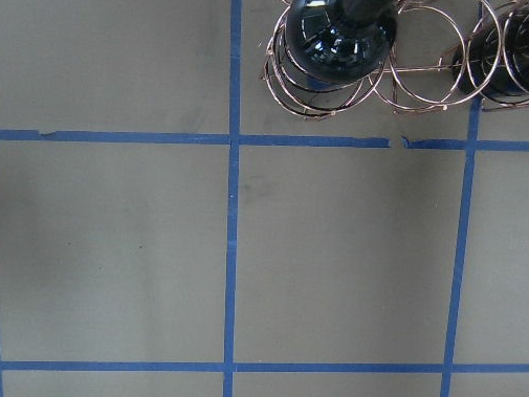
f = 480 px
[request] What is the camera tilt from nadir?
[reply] 7 degrees
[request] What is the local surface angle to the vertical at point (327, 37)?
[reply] 36 degrees
